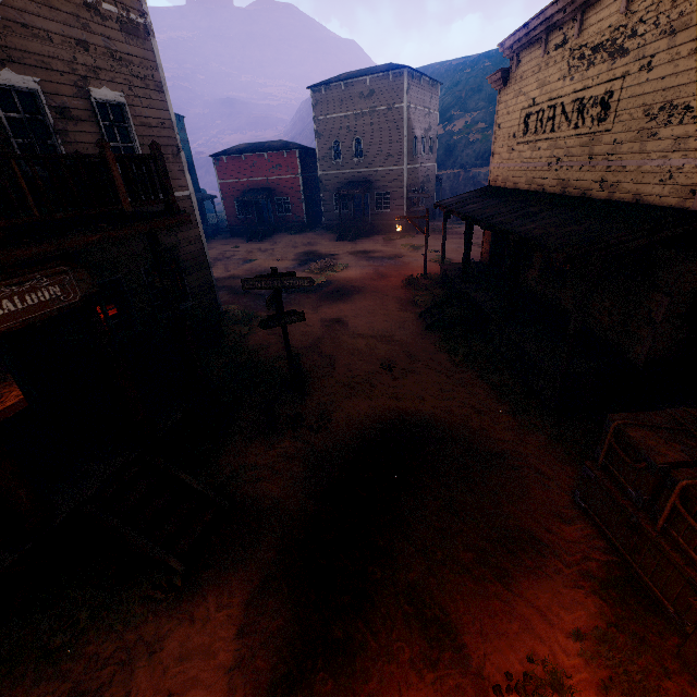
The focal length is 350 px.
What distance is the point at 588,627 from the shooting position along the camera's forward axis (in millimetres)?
4434

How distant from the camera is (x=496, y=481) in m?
6.50

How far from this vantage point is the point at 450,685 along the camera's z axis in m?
4.04

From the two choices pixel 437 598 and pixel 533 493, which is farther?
pixel 533 493

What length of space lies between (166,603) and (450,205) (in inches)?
568

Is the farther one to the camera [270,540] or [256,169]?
[256,169]

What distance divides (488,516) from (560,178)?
9597mm

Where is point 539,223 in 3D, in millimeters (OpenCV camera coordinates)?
(4525, -2952, 8250)

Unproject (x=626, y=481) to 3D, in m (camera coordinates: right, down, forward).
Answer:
(4.03, 1.93, 5.05)

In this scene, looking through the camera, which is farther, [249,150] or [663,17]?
[249,150]

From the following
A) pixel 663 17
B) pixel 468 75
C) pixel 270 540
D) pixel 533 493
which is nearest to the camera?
pixel 270 540

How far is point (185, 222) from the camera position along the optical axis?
6.60 metres

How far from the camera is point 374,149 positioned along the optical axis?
2744 cm

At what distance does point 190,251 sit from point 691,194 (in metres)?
12.1

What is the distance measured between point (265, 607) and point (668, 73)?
37.9 ft

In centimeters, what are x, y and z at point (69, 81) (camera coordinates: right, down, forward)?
(-595, -570, 743)

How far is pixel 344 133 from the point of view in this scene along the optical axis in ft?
91.8

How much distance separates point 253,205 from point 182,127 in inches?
474

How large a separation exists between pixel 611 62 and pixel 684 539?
385 inches

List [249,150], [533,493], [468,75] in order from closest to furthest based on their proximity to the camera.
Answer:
1. [533,493]
2. [249,150]
3. [468,75]

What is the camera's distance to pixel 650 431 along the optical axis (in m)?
4.89

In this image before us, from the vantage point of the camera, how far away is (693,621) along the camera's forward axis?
4.14m

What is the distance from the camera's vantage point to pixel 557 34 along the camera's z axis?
32.1ft
